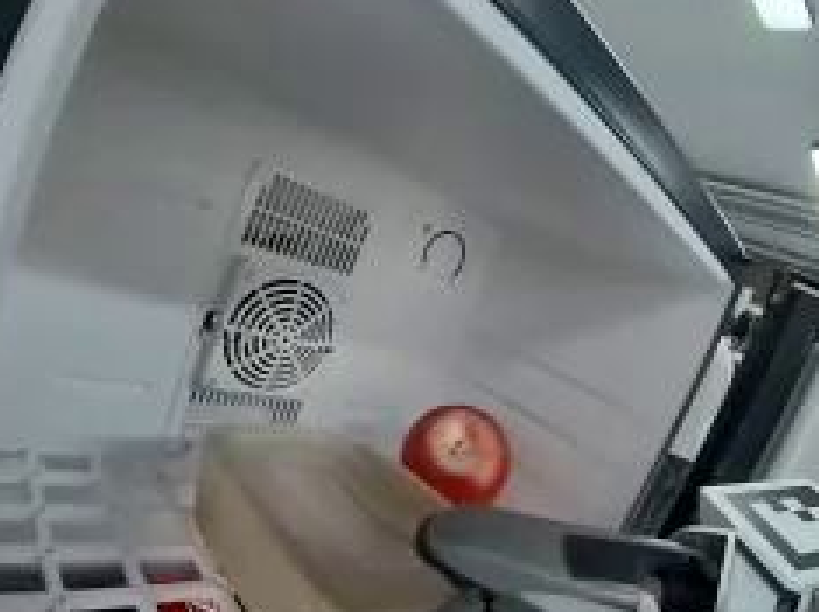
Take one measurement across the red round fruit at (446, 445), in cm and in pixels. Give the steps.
True size: about 7.2 cm
Endpoints: (411, 428), (505, 475)
Size in pixels = sqrt((505 - 411)^2 + (475 - 428)^2) = 105 px
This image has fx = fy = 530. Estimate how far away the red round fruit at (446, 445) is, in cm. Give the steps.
Depth = focal length * true size / size in pixels = 530 * 7.2 / 105 = 36.3 cm
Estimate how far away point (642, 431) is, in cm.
36.1
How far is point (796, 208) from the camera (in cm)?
363.6
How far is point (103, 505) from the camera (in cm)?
22.8
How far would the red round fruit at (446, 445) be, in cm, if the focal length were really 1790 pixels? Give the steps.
Depth = focal length * true size / size in pixels = 1790 * 7.2 / 105 = 122.7 cm
